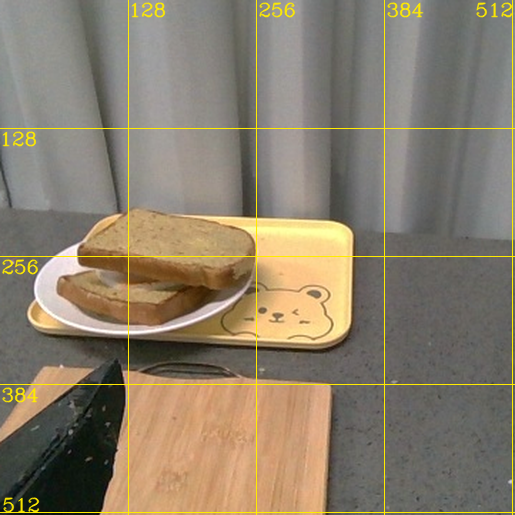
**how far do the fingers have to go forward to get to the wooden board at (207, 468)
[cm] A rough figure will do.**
About 18 centimetres.

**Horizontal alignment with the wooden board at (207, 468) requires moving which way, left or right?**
Left.

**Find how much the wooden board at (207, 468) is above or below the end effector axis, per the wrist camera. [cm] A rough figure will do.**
25 centimetres down.

